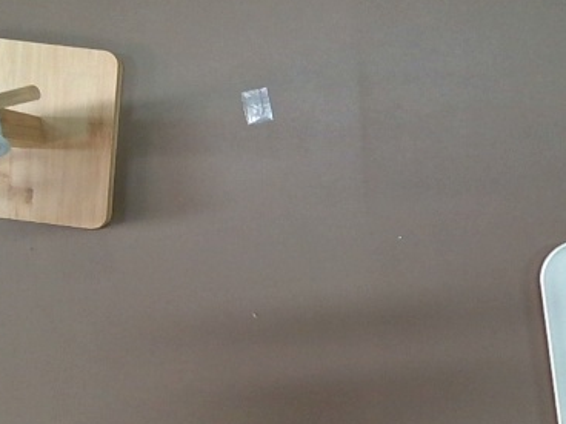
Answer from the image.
**Question:** Camera-to-spot at pixel column 168, row 326 range?
**Answer:** 560 mm, roughly.

**Question:** What distance separates the spot at pixel column 143, row 114 from the camera?
**Answer:** That's 557 mm.

**Question:** Is the spot at pixel column 13, row 3 less than 230 mm away from where the picture was taken?
**Answer:** no

**Question:** How far is the spot at pixel column 13, row 3 away from the spot at pixel column 388, row 69?
**Answer:** That's roughly 341 mm.

